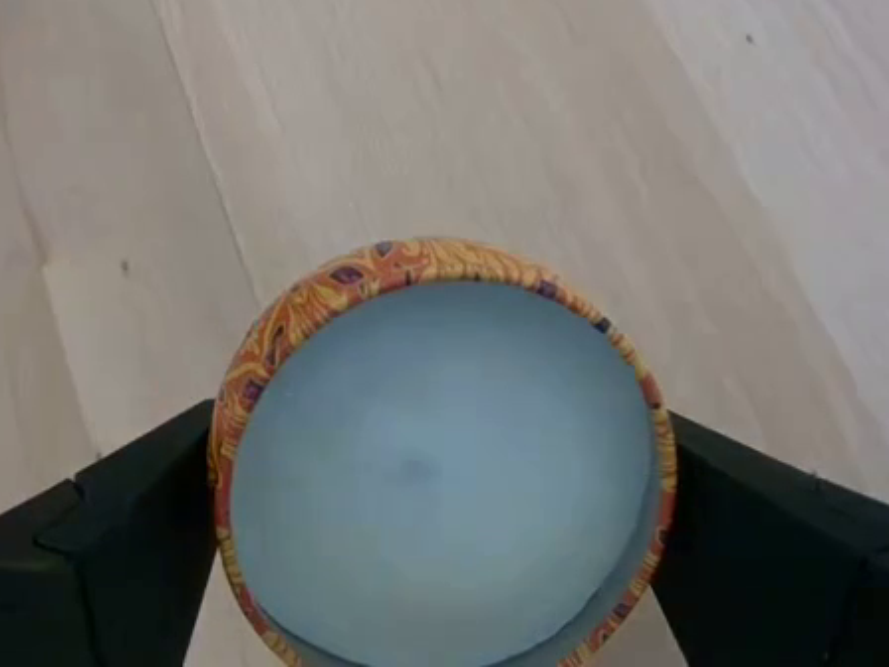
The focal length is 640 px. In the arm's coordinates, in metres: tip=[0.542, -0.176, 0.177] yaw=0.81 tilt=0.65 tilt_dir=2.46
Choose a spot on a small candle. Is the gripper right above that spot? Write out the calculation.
Small candle: at (439, 477)
Where the gripper would land: (414, 422)
Gap right in the image ≈ 0.002 m
Gap up in the image ≈ -0.011 m
Image right, in the arm's axes = (cos(yaw), sin(yaw)) = (cos(0.81), sin(0.81)) = (0.689, 0.724)
Image up, in the arm's axes = (-sin(yaw), cos(yaw)) = (-0.724, 0.689)
Move = gap right × image right + gap up × image up = 0.002 × (0.689, 0.724) + (-0.011) × (-0.724, 0.689) = (0.009, -0.006) m
Target = tip + move = (0.542, -0.176) + (0.009, -0.006) = (0.551, -0.182) m
Length of the move = √(0.009² + (-0.006)²) = 0.011 m
Lined up (within 0.02 m)? 0.011 < 0.02, so yes
